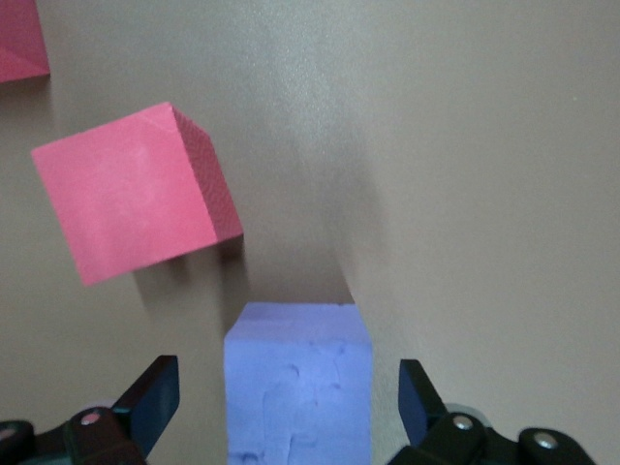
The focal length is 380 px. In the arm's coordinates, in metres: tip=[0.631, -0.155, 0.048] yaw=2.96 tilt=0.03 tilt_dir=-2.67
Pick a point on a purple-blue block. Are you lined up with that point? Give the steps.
Purple-blue block: pixel (297, 358)
Going straight down, the gripper lands at: (289, 378)
Offset right in the image ≈ 0.004 m
Offset up in the image ≈ 0.012 m
Image right, in the arm's axes = (cos(yaw), sin(yaw)) = (cos(2.96), sin(2.96)) = (-0.984, 0.181)
Image up, in the arm's axes = (-sin(yaw), cos(yaw)) = (-0.181, -0.984)
Move = offset right × image right + offset up × image up = 0.004 × (-0.984, 0.181) + 0.012 × (-0.181, -0.984) = (-0.006, -0.011) m
Target = tip + move = (0.631, -0.155) + (-0.006, -0.011) = (0.625, -0.166) m
Distance to move = √((-0.006)² + (-0.011)²) = 0.013 m
Lined up (within 0.02 m)? 0.013 < 0.02, so yes
